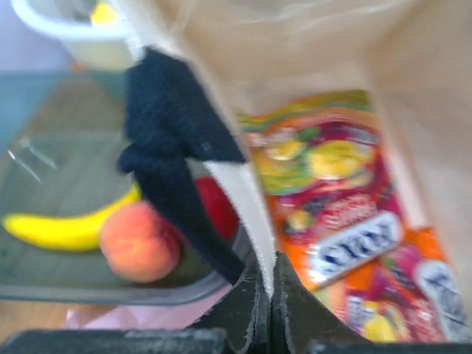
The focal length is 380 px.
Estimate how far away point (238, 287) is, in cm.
10.5
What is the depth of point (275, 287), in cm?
10.5
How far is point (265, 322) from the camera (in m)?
0.085
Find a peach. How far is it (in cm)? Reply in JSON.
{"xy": [138, 243], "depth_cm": 36.0}
